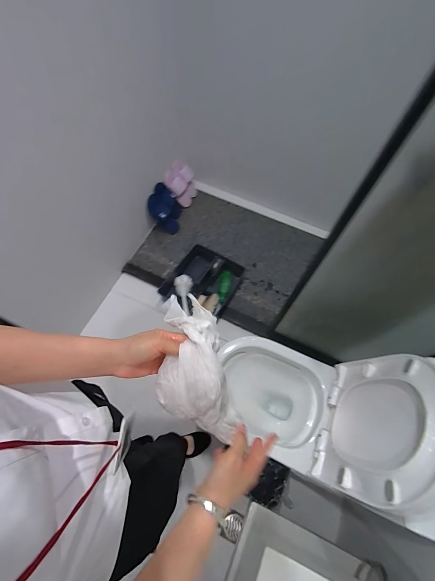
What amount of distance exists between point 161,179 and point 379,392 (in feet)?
4.610

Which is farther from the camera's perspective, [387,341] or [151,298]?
[151,298]

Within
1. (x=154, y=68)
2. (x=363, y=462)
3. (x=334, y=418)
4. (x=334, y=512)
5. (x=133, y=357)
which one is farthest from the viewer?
(x=334, y=512)

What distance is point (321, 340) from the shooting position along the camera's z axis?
115.8 cm

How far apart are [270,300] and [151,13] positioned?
1332mm

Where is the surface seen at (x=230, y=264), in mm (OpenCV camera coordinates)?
(71, -144, 1523)

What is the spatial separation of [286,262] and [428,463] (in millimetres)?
1172

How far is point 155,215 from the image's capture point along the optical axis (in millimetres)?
1619

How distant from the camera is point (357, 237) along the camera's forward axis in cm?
70.3

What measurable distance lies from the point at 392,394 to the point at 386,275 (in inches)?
12.37

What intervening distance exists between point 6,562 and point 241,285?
138.1 cm

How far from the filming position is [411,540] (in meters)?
0.758

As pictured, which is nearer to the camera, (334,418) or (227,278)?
(334,418)

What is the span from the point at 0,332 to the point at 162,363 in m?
0.219

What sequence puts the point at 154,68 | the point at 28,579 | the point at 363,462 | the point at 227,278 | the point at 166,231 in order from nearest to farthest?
the point at 28,579, the point at 154,68, the point at 363,462, the point at 227,278, the point at 166,231

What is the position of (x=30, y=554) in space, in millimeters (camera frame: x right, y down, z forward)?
(-128, 180, 188)

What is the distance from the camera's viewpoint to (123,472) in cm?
39.4

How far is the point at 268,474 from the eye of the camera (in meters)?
0.983

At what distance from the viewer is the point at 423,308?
0.769 metres

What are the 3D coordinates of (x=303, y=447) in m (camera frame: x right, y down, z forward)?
(0.274, 0.498, 0.879)

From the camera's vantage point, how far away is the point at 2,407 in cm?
23.5

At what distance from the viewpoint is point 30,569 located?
0.186 m
